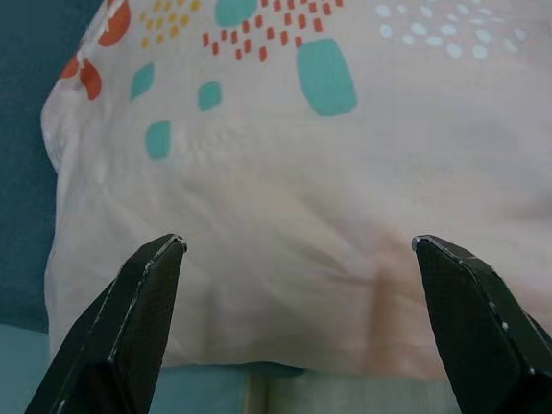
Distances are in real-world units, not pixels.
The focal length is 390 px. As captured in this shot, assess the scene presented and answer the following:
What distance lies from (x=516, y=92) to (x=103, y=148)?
8.72 inches

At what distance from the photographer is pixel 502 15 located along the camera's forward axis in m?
0.176

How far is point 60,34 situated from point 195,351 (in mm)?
315

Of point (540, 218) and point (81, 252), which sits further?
point (81, 252)

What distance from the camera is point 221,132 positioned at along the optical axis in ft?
0.605

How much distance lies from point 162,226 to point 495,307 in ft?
0.520

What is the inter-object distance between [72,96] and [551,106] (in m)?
0.301

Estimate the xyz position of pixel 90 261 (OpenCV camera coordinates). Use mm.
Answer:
(-110, 32, 231)

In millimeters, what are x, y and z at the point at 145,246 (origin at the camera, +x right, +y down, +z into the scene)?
(-34, 10, 101)

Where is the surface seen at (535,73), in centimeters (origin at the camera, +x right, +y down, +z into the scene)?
(10.7, -5.6, 16.0)

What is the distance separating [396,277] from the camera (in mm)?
156

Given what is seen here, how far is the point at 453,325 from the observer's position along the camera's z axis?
3.61 inches

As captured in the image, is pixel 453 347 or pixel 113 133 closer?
pixel 453 347

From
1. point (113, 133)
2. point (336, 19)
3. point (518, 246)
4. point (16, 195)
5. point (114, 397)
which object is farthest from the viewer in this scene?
point (16, 195)

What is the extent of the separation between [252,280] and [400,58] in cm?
12.0

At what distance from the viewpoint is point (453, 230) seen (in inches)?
5.76

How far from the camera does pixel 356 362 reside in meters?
0.186

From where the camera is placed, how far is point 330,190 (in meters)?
0.159

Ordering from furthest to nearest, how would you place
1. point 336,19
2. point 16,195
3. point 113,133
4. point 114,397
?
1. point 16,195
2. point 113,133
3. point 336,19
4. point 114,397

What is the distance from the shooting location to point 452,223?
0.146 metres

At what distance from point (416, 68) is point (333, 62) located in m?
0.035

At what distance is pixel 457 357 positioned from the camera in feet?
0.292

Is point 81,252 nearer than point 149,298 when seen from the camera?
No
